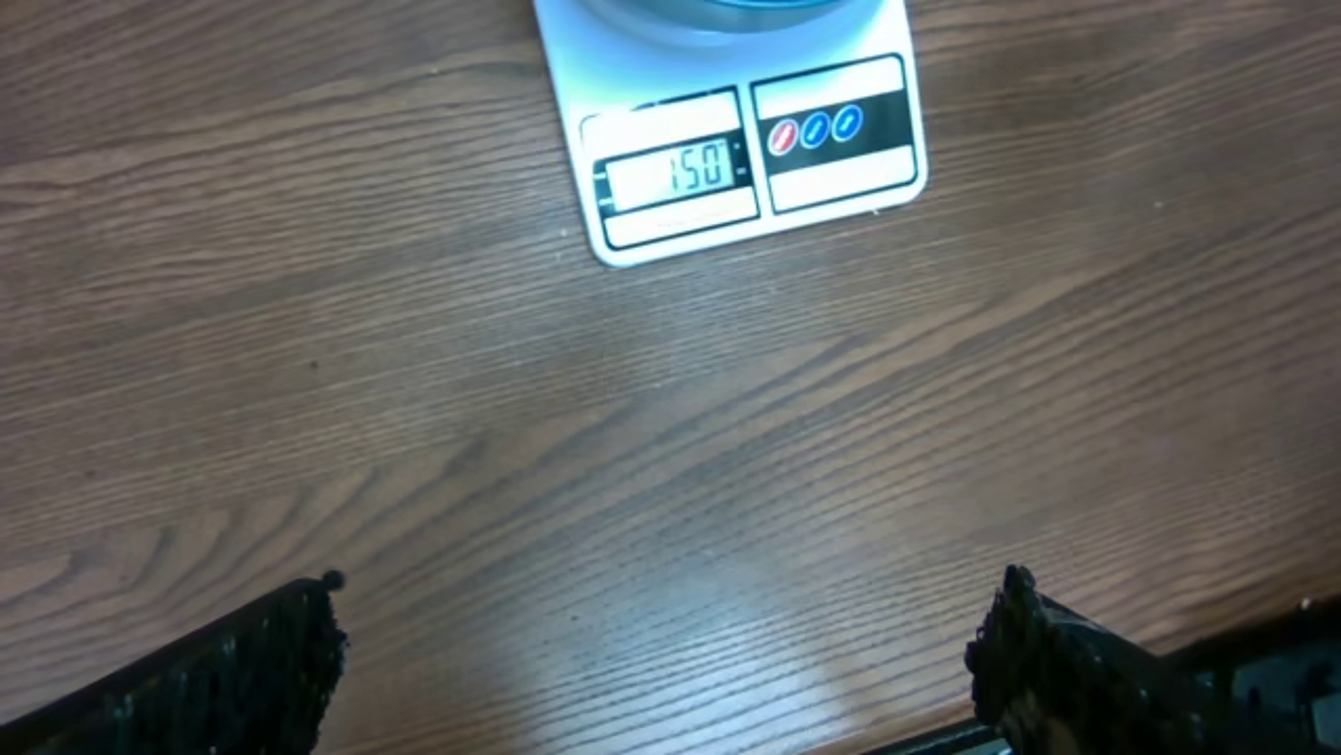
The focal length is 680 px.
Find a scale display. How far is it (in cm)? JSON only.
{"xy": [682, 170], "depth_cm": 29.1}
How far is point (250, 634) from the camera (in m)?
0.08
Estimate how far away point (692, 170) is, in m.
0.29
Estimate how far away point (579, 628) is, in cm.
32.3
